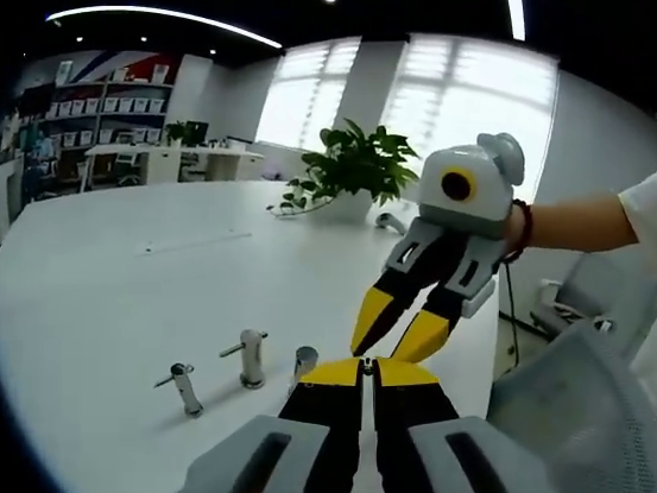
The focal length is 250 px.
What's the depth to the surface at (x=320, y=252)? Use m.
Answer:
about 0.587 m
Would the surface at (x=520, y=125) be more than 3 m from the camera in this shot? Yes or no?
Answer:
no
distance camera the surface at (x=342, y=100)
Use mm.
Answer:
about 2824 mm
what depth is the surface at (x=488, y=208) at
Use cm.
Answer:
about 15.1 cm
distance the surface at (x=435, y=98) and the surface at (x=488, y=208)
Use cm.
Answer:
about 271.1 cm
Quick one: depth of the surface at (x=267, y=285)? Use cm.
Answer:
about 41.0 cm
